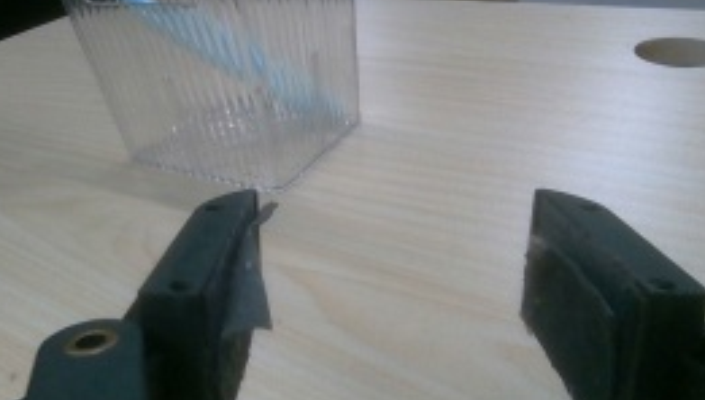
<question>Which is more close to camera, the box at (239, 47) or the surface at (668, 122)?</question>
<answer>The box at (239, 47).</answer>
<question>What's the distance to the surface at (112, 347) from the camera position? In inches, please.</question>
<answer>About 2.6 in.</answer>
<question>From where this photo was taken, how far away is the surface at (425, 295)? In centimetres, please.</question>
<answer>About 20.0 cm.</answer>
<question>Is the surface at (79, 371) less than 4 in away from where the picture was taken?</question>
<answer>Yes.</answer>
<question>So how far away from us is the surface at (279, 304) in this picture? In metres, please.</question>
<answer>About 0.204 m.</answer>
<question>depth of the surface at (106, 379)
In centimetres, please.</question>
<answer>About 6.0 cm.</answer>
